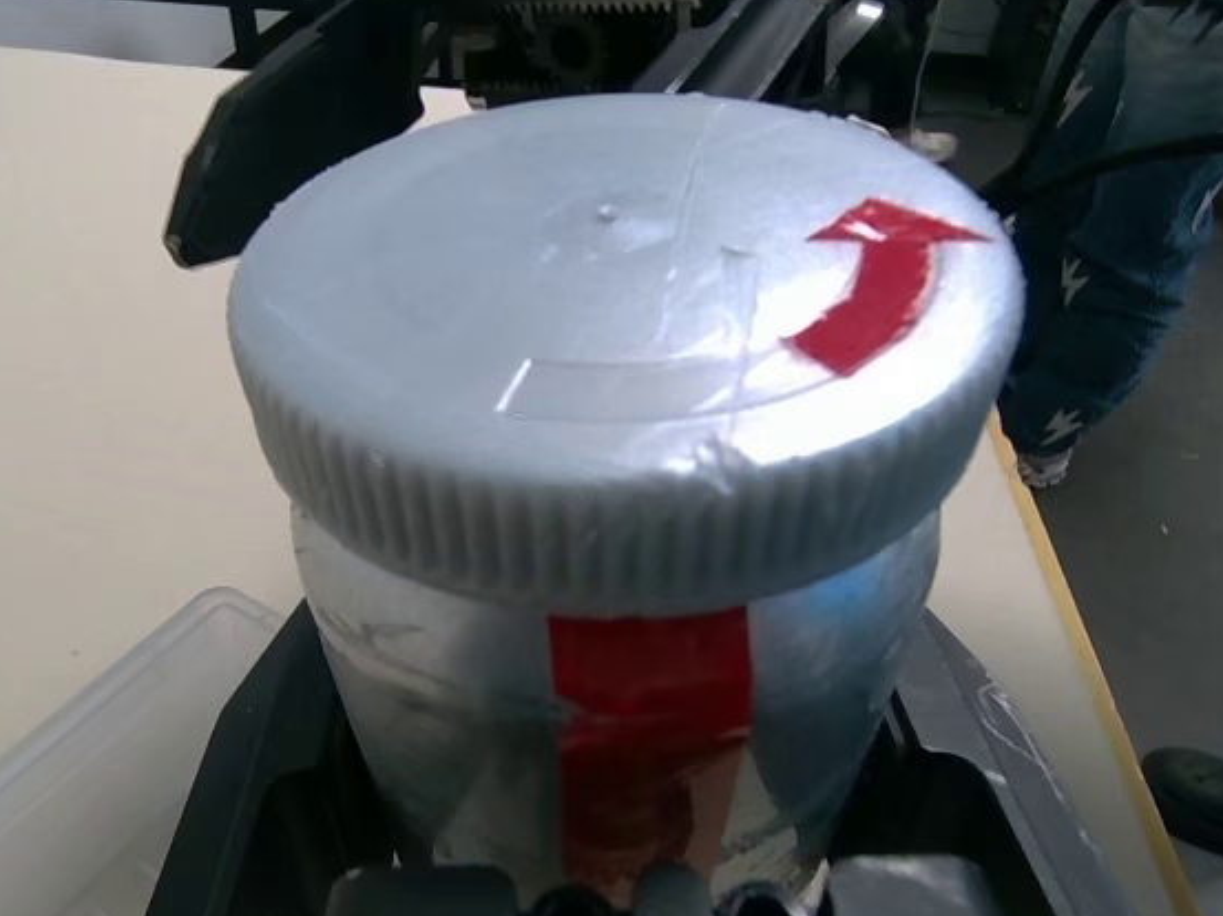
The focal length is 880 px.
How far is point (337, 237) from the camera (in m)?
0.071
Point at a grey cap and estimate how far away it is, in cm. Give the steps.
Pixel: (626, 344)
Edges: (239, 370), (1017, 337)
Span in the image = √((1017 − 239)² + (370 − 337)²) = 779 px
Physical span ≈ 5.5 cm
Depth = focal length × physical span ÷ span in the image = 880 × 5.5 ÷ 779 = 6.2 cm
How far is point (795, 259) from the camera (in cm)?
6.5
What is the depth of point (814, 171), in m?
0.074
